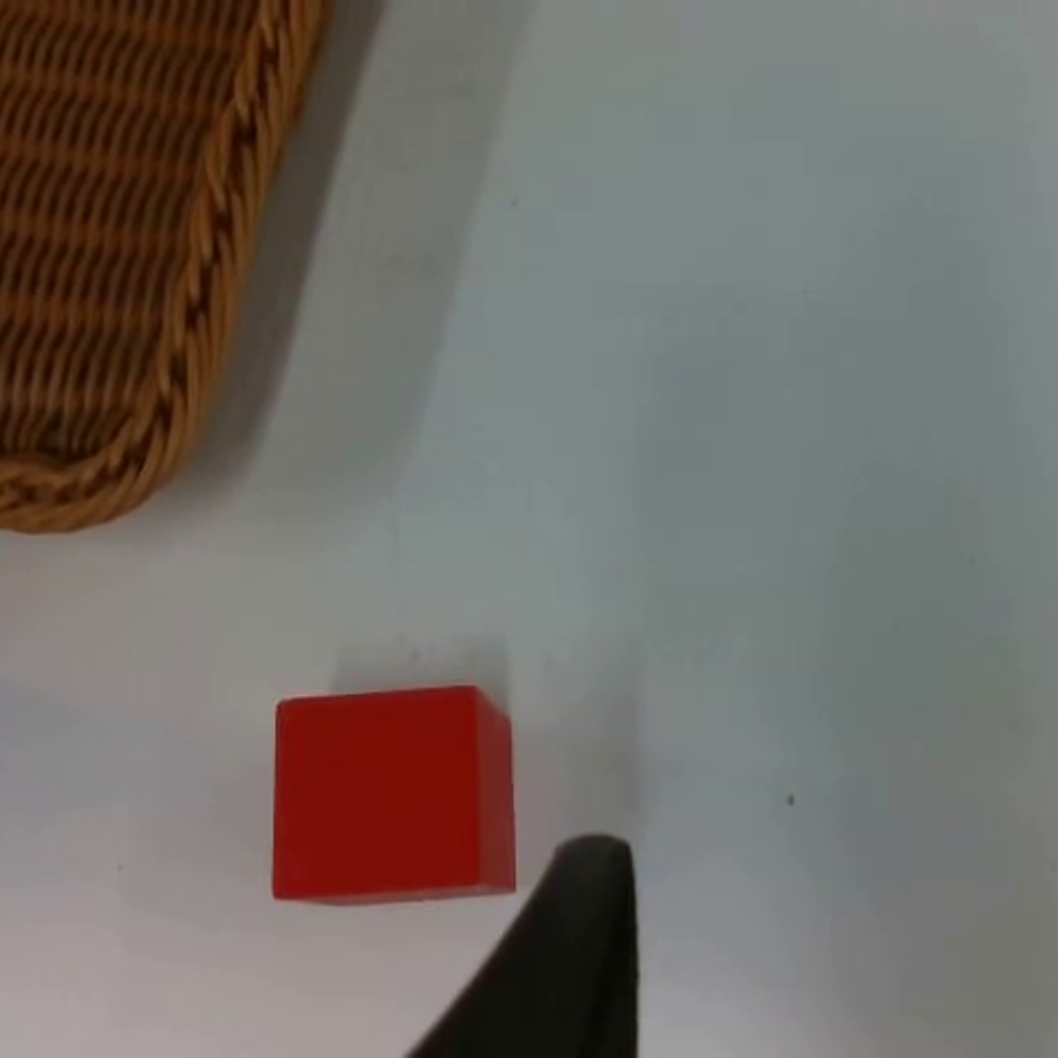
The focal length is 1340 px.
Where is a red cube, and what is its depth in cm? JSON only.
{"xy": [395, 799], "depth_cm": 31.9}
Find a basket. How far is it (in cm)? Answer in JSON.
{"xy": [139, 111], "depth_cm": 42.3}
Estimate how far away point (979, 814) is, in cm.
36.0
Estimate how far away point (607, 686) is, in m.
0.375
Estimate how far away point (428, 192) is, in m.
0.425
